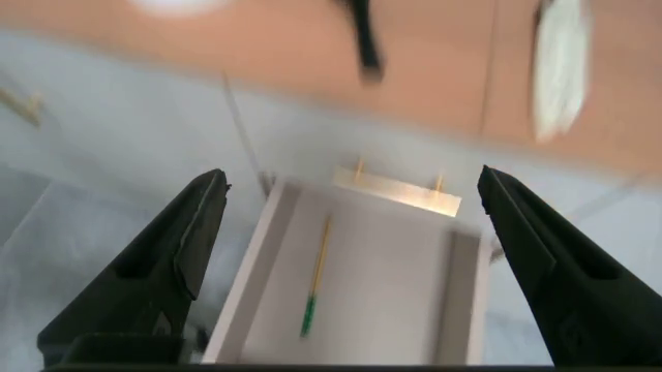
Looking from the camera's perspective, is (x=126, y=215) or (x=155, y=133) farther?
(x=126, y=215)

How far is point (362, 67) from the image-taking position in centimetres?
30.7

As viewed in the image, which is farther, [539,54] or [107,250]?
[107,250]

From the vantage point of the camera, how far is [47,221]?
106.6 centimetres

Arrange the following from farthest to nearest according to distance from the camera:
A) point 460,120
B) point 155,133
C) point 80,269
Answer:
point 80,269
point 155,133
point 460,120

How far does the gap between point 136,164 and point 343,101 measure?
0.405m

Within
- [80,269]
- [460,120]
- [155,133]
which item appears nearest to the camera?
[460,120]

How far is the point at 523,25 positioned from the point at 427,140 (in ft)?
0.609

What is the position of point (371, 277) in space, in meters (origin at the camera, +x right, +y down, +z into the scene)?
(0.074, 0.164, 0.596)

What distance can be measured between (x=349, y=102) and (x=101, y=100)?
282 mm

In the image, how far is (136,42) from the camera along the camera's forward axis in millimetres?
320

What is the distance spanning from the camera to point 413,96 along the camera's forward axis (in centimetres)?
29.5

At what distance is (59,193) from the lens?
109.2cm

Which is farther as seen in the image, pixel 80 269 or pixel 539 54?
pixel 80 269

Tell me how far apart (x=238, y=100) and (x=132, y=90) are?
4.79 inches

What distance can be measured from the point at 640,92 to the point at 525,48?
0.348 ft

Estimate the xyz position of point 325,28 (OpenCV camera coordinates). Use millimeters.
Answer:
(-5, -156, 334)

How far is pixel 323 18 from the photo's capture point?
1.122ft

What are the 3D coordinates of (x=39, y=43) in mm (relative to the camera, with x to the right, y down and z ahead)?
(-275, -134, 318)

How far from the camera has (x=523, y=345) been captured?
0.865 m

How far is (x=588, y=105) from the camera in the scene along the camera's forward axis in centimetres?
29.1

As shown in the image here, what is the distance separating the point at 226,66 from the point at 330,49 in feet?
0.324

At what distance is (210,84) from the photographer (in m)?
0.299
